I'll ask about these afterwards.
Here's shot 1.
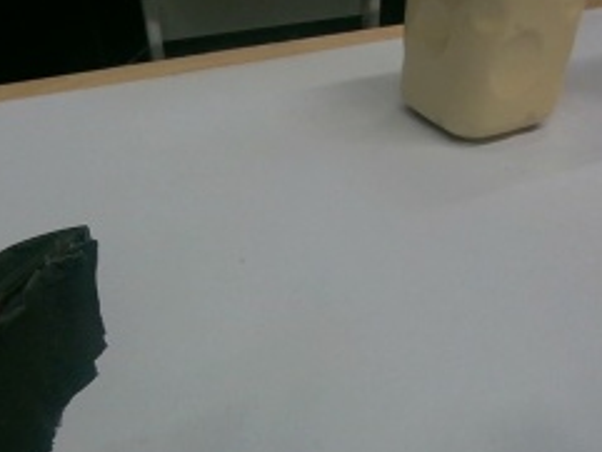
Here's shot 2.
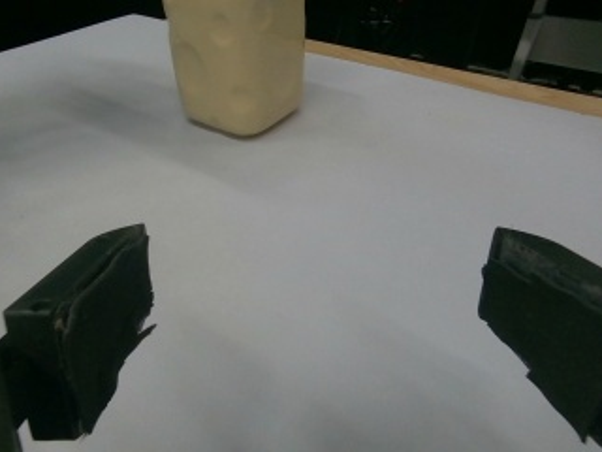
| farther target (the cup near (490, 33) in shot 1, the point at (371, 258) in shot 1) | The cup near (490, 33) in shot 1. |
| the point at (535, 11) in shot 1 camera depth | 0.289m. |
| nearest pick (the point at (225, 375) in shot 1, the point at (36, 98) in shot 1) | The point at (225, 375) in shot 1. |
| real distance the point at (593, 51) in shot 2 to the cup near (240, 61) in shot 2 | 1.597m. |
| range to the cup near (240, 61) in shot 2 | 0.272m. |
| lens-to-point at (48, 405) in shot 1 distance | 0.075m. |
